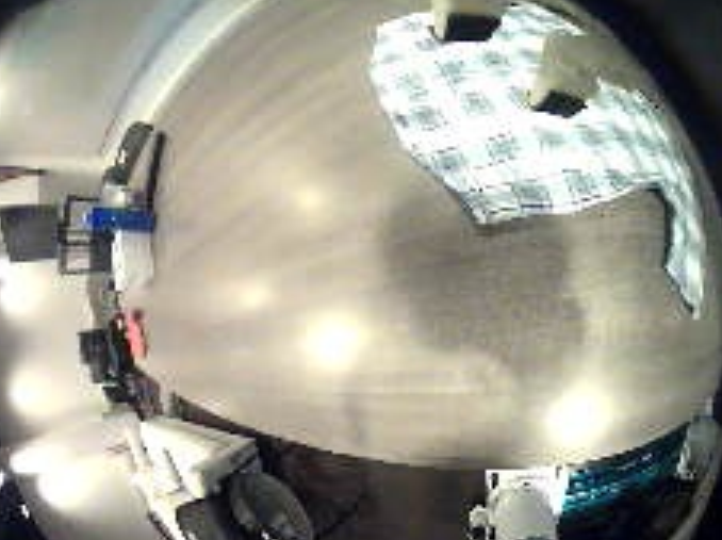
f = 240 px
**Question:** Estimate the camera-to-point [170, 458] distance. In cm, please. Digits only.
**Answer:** 116.3

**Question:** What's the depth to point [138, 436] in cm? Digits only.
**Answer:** 154.5

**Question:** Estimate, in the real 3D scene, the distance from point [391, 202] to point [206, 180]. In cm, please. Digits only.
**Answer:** 44.9

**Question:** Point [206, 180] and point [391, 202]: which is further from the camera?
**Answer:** point [206, 180]

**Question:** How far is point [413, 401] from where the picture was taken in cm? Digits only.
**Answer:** 25.5

